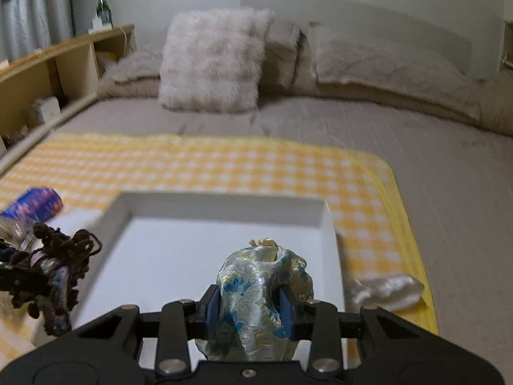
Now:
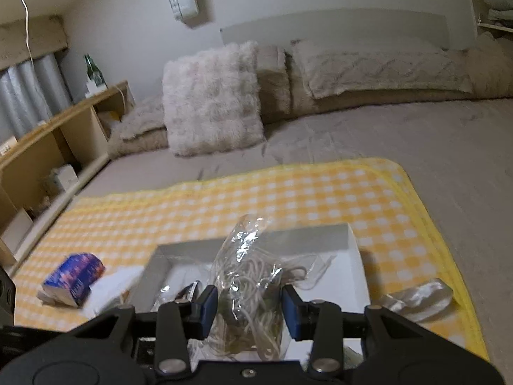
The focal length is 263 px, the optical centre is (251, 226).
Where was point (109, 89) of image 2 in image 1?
[113, 29]
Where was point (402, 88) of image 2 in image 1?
[409, 95]
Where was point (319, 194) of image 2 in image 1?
[299, 173]
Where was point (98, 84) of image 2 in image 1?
[104, 22]
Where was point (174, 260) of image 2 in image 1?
[135, 210]
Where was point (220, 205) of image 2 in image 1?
[195, 163]
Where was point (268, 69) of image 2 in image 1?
[279, 42]
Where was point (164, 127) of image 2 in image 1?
[158, 77]
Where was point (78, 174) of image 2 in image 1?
[62, 108]
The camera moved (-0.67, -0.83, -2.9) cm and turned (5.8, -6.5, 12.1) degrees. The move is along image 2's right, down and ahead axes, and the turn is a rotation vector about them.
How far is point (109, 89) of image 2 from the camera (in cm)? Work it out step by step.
In image 1: (113, 29)
Lens distortion: too large to triangulate
Depth ≈ 99.6 cm
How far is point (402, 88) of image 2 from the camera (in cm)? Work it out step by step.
In image 1: (409, 95)
Lens distortion: too large to triangulate
Depth ≈ 72.3 cm
